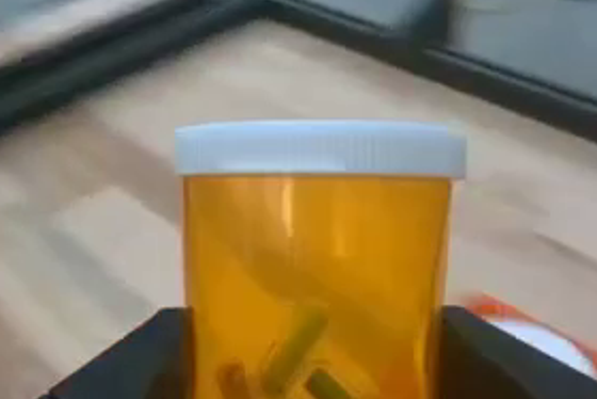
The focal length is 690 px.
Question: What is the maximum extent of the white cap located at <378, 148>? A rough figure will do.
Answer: It measures roughly 4 centimeters.

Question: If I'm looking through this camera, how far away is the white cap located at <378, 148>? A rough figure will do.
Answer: Estimated at 9 centimeters.

